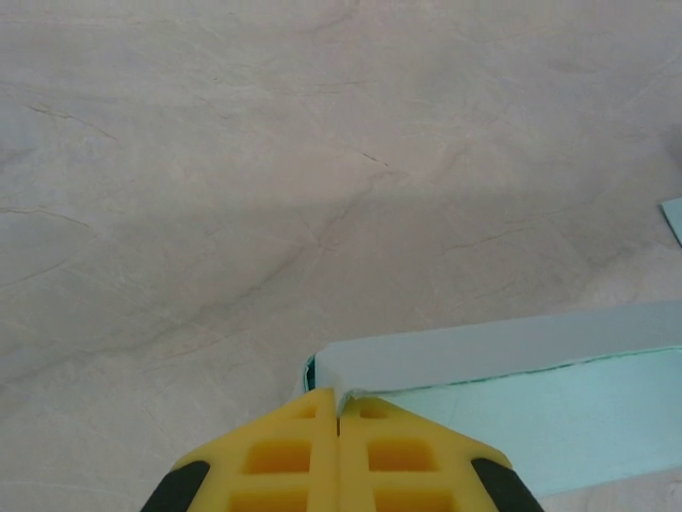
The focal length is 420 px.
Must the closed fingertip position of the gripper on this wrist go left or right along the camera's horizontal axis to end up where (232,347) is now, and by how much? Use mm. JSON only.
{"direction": "left", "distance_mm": 51}

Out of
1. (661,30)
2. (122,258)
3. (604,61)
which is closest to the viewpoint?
(122,258)

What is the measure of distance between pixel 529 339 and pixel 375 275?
0.379 ft

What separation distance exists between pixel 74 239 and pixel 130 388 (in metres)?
0.08

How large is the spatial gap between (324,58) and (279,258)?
0.15 m

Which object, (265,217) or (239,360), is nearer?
(239,360)

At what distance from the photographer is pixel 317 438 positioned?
70 millimetres

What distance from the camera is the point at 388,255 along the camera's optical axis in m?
0.24

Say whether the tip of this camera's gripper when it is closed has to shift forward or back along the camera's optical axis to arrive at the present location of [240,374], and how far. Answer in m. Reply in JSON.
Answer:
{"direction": "forward", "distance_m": 0.108}

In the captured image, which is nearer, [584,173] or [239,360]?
[239,360]

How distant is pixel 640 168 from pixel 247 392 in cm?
31.1

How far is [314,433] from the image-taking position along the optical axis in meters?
0.07

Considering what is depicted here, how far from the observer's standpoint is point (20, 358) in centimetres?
18.6

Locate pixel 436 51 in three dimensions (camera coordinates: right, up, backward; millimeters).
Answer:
(74, 150, -304)

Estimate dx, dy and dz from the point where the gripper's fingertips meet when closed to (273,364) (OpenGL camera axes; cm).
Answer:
(-3.1, -1.7, -11.3)

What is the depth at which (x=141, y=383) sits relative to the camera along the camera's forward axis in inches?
7.55

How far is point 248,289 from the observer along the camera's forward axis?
0.22 meters

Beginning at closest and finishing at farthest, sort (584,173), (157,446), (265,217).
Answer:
1. (157,446)
2. (265,217)
3. (584,173)

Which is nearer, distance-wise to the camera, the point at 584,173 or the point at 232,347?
the point at 232,347

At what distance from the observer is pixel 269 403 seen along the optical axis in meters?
0.20

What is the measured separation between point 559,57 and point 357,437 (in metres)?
0.36

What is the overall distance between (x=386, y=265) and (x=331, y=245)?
32 millimetres

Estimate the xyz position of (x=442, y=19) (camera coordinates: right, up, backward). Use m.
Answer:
(0.083, 0.182, -0.318)

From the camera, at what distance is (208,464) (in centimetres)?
6.2

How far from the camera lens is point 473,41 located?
0.32 metres

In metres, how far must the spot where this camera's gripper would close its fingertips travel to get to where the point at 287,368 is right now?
0.12

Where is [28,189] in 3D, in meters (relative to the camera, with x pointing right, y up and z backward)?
(-0.158, 0.035, -0.214)
